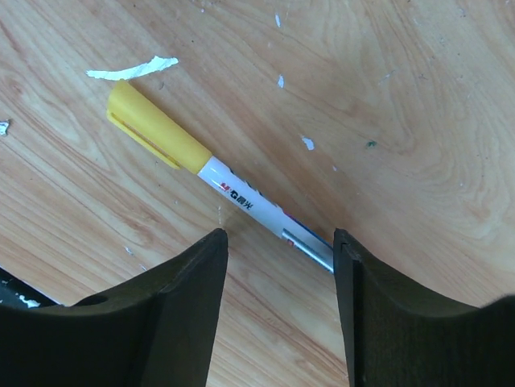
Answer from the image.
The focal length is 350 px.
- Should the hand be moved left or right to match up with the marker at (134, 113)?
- left
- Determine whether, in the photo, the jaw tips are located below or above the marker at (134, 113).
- below
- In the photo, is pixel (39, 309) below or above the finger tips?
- below
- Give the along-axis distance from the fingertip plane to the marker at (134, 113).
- 2.3 cm
